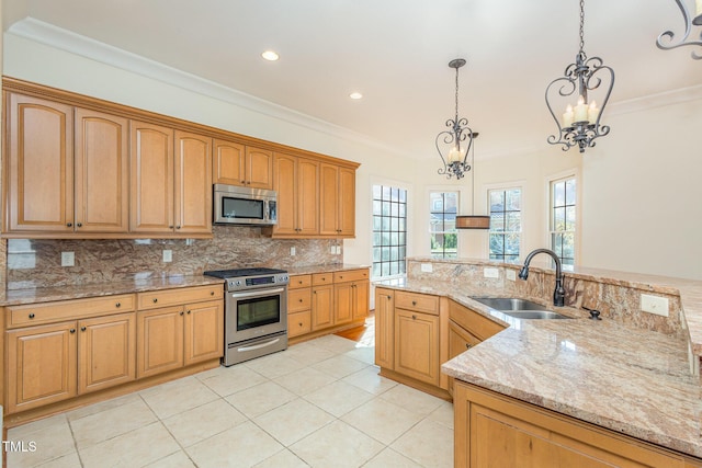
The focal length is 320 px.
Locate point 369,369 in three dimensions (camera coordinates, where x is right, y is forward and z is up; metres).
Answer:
(0.18, 3.27, -1.38)

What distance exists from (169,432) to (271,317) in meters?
1.51

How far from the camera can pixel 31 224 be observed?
243 centimetres

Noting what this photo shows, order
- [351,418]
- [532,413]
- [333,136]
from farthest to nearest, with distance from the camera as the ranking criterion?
[333,136], [351,418], [532,413]

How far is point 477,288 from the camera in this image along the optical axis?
2.82m

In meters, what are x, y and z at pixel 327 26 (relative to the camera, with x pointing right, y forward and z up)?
(-0.19, 2.57, 1.65)

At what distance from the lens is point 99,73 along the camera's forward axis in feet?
9.73

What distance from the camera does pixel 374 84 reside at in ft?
11.6

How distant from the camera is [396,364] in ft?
9.73

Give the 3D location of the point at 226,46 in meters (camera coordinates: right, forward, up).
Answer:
(-1.10, 2.85, 1.65)

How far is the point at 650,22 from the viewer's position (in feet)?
8.05

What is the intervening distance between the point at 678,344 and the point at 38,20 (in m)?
4.63

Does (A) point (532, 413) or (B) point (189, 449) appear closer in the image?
(A) point (532, 413)

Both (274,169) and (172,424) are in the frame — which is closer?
(172,424)

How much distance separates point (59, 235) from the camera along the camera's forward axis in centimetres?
254

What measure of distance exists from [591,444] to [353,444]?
1562 millimetres

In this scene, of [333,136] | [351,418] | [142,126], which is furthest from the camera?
[333,136]

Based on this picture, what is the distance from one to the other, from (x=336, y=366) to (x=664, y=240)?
3.81 metres

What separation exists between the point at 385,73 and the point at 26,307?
11.6ft

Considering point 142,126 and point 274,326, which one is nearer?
point 142,126

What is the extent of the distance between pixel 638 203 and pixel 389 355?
11.1ft

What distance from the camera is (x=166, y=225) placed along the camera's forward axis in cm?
309

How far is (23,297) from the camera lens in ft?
7.47
